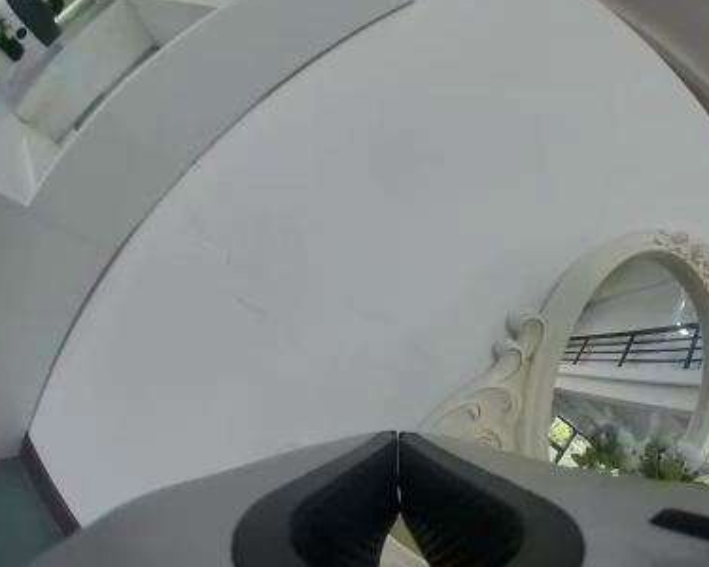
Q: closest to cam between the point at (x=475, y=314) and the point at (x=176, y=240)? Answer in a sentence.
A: The point at (x=475, y=314) is nearer the lens.
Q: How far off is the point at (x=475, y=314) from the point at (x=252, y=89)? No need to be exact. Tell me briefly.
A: About 69 cm.
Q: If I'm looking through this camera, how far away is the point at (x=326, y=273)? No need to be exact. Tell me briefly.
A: Maybe 51 cm.
